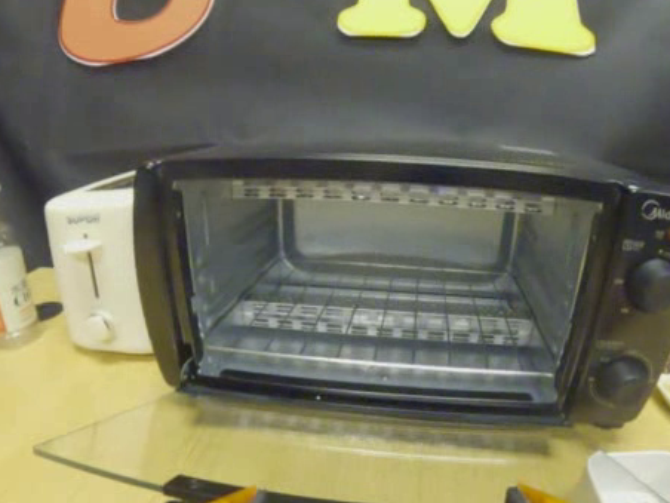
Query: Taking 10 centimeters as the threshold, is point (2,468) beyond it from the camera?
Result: Yes
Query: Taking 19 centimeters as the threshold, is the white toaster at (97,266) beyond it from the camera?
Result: Yes
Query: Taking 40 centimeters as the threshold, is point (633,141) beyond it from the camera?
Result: Yes
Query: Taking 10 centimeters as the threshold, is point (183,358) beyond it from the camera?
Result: Yes
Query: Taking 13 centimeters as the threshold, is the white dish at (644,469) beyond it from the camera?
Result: Yes
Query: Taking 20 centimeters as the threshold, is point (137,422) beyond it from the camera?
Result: Yes
